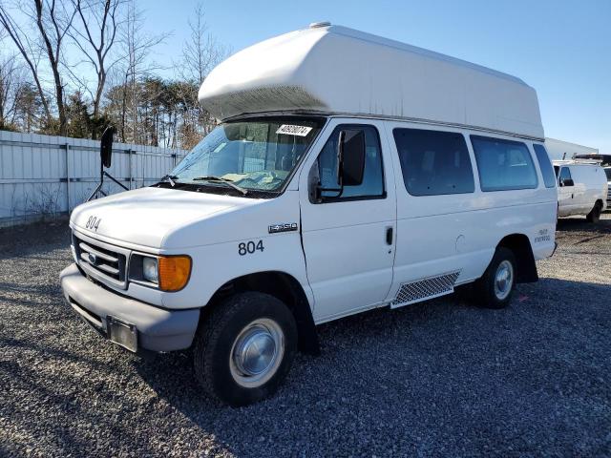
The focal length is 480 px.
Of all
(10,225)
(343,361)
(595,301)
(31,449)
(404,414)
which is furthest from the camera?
(10,225)

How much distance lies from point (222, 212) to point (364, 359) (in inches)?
79.7

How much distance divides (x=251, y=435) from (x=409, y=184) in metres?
2.59

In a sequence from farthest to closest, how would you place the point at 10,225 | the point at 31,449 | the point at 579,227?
the point at 579,227 → the point at 10,225 → the point at 31,449

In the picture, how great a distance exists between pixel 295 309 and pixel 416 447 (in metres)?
1.33

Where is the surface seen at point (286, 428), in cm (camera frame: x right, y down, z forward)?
(-12, 134, 320)

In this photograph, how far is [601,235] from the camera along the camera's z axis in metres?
13.8

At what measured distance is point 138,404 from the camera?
11.2ft

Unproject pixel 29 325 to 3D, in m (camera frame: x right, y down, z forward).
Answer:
(-2.77, 0.97, 4.78)

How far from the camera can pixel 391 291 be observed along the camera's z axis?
4473 mm

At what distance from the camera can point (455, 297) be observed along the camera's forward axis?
656 centimetres

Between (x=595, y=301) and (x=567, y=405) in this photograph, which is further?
(x=595, y=301)

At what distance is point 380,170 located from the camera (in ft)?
13.9

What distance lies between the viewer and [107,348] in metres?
4.28

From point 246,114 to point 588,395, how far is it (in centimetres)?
376

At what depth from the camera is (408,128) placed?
4.58 meters

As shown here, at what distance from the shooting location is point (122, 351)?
4227 millimetres

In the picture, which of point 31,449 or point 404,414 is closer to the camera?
point 31,449

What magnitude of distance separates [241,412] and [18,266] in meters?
5.73

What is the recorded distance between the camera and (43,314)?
5.13m

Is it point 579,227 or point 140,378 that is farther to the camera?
point 579,227

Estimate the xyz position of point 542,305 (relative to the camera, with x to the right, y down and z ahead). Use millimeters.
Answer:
(3155, 1022, 6336)

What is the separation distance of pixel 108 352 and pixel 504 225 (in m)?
4.55
